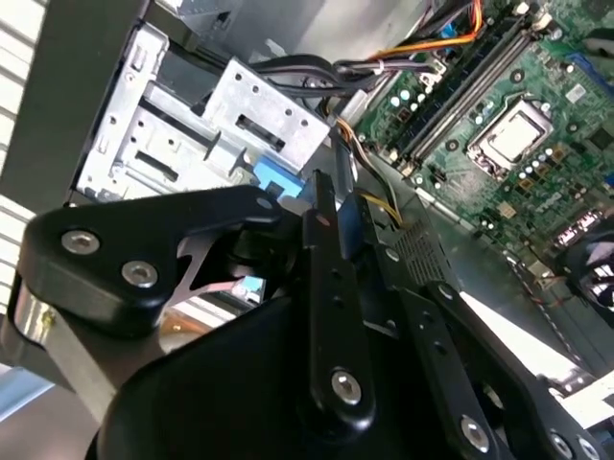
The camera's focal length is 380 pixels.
In camera coordinates, the cage at (241, 115) has a depth of eight inches.
Of the point at (245, 239) and the point at (71, 345), nearest the camera position is the point at (71, 345).
The segment joining the point at (495, 346) and the cage at (241, 115) has a length of six inches.
